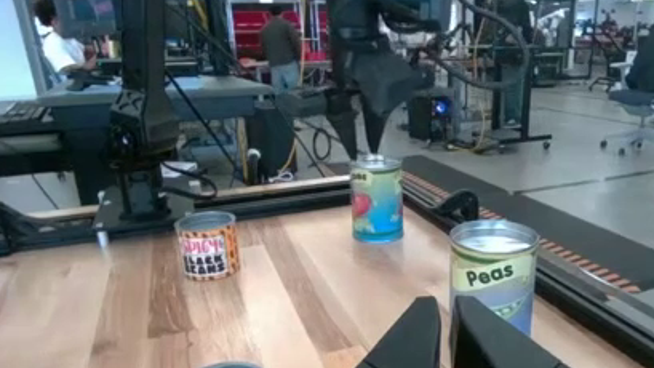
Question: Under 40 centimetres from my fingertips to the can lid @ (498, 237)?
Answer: yes

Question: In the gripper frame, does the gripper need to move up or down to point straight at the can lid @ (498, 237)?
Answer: down

